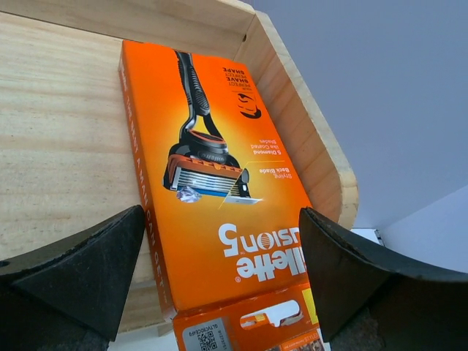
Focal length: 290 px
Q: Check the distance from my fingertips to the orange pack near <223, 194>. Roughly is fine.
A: approx. 1 centimetre
